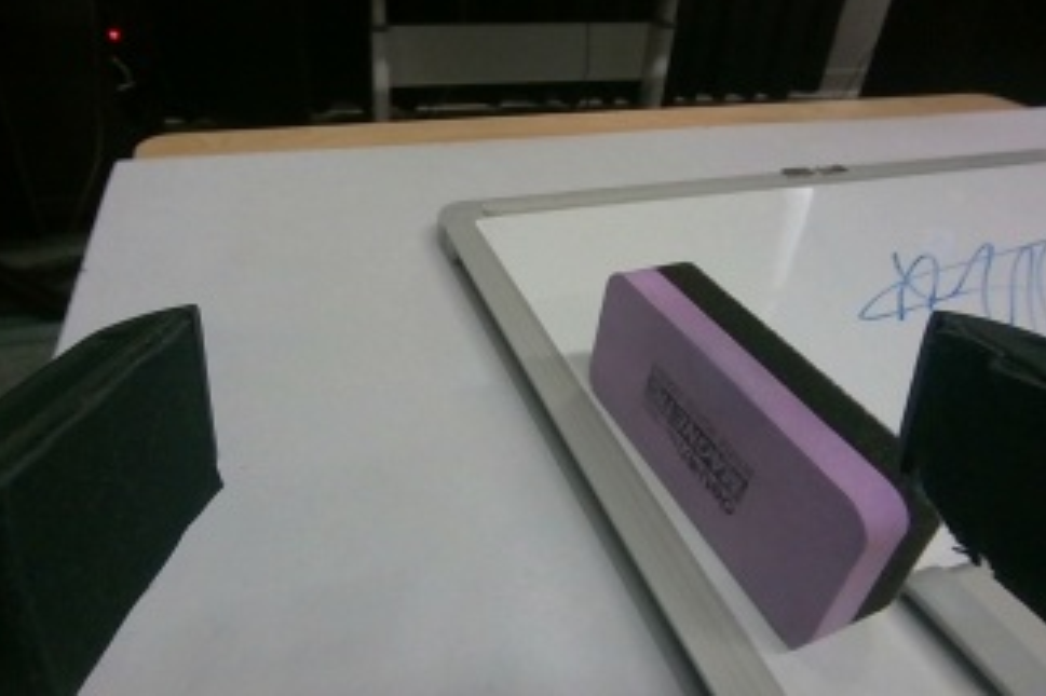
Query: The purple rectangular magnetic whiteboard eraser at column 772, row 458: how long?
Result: That's around 111 mm.
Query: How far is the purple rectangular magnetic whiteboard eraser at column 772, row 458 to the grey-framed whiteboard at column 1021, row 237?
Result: About 308 mm apart.
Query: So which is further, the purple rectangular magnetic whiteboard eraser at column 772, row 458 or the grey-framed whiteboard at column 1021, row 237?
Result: It would be the grey-framed whiteboard.
